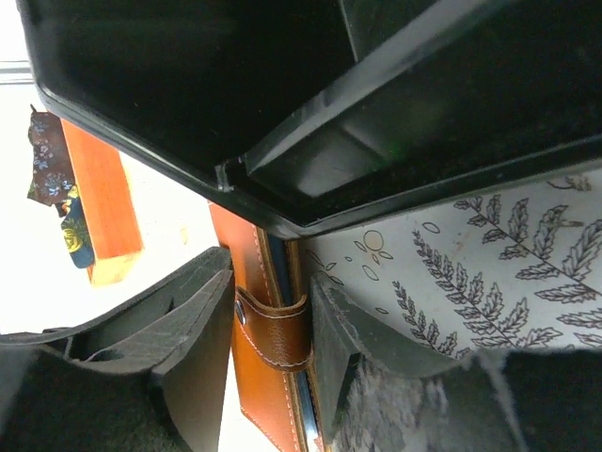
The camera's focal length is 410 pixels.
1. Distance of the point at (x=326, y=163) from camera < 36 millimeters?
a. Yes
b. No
b. No
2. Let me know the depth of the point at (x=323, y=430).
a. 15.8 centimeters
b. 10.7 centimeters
b. 10.7 centimeters
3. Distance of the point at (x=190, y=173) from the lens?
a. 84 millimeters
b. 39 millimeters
a. 84 millimeters
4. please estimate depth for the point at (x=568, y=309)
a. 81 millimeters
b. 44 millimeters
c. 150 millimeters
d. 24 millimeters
a. 81 millimeters
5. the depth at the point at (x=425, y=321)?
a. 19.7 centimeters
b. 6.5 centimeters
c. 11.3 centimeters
c. 11.3 centimeters
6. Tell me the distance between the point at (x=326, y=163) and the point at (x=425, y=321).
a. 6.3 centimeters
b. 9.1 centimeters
a. 6.3 centimeters
